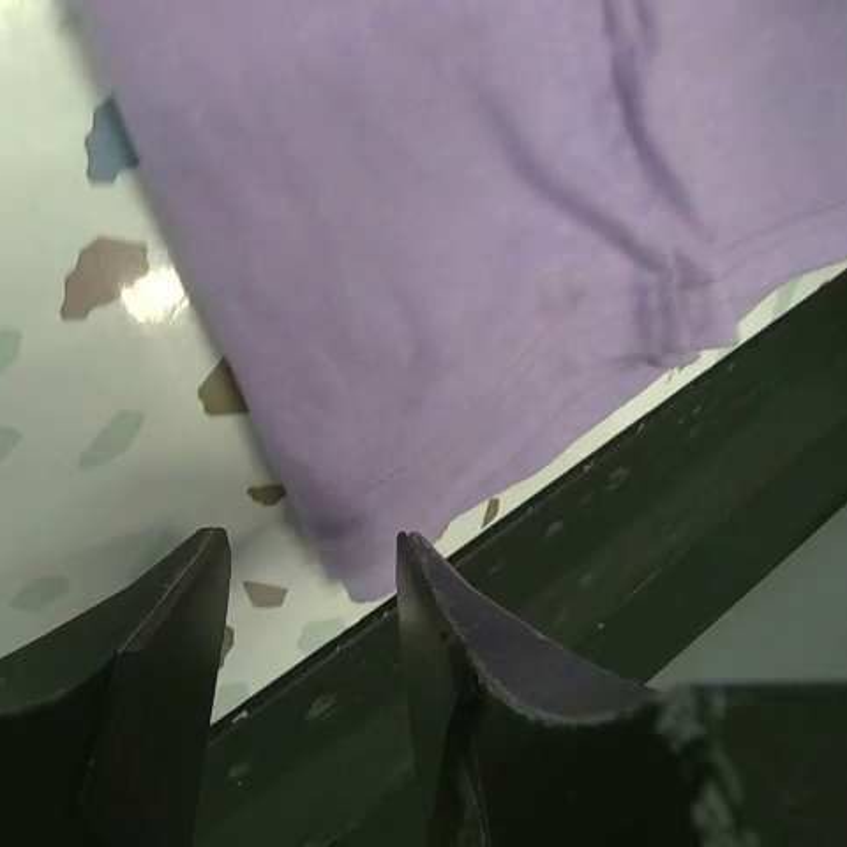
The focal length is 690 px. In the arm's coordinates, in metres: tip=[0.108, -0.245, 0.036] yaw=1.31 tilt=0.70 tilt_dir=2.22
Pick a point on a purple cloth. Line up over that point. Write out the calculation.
Purple cloth: pixel (456, 221)
Where the gripper would land: (265, 500)
Error right in the picture ≈ 0.052 m
Error up in the picture ≈ 0.067 m
Picture right, in the arm's axes = (cos(yaw), sin(yaw)) = (cos(1.31), sin(1.31)) = (0.258, 0.966)
Picture up, in the arm's axes = (-sin(yaw), cos(yaw)) = (-0.966, 0.258)
Move = error right * picture right + error up * picture up = 0.052 * (0.258, 0.966) + 0.067 * (-0.966, 0.258) = (-0.051, 0.068) m
New position = tip + move = (0.108, -0.245) + (-0.051, 0.068) = (0.057, -0.177) m
Length of the move = sqrt((-0.051)^2 + 0.068^2) = 0.085 m
Lined up to begin with (within 0.02 m)? 0.085 >= 0.02, so no
